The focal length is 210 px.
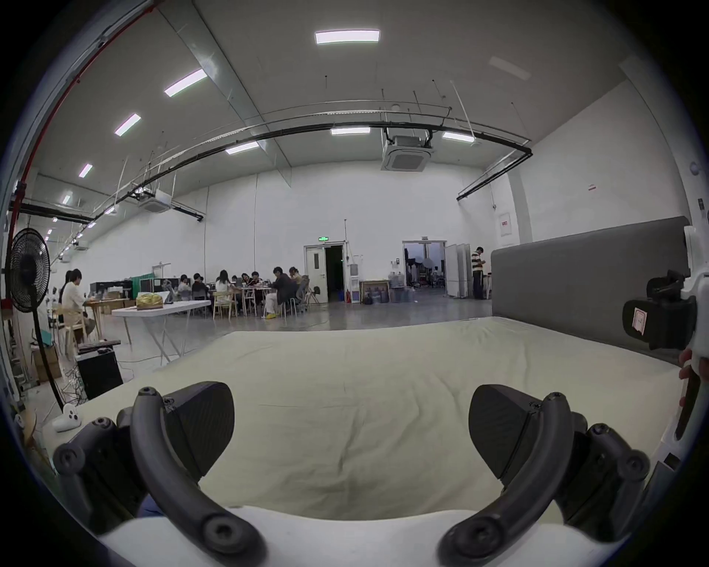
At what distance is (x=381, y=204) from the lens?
288.83 inches

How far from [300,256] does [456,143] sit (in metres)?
7.008

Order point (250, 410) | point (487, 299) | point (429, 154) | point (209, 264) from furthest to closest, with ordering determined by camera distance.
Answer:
point (209, 264) > point (487, 299) > point (429, 154) > point (250, 410)

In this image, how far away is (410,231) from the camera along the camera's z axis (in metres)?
7.381

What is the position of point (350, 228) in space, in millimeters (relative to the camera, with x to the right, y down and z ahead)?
(-129, -2015, 7356)

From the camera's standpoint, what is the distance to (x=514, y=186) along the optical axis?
5896 millimetres

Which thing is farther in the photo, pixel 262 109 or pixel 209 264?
pixel 209 264

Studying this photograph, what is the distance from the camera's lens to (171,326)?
3.638 metres

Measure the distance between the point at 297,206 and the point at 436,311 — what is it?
19.622 feet

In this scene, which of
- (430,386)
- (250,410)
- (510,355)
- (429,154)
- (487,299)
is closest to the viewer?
(250,410)

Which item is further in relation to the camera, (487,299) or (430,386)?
(487,299)

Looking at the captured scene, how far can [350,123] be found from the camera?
3.164 meters

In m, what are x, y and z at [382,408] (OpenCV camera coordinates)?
(0.072, 0.325, 0.483)

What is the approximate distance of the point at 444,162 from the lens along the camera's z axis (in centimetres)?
717.3

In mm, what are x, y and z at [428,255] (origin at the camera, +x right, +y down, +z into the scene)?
(2878, -1141, 7839)

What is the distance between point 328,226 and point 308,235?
79.6cm

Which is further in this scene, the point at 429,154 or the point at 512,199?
the point at 512,199

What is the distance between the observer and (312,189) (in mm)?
7274

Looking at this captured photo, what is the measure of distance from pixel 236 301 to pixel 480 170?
10544 millimetres

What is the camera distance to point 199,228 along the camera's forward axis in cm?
719.7

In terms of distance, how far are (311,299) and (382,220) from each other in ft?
12.520

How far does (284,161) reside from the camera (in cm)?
639.7

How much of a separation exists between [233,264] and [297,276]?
3.416 metres
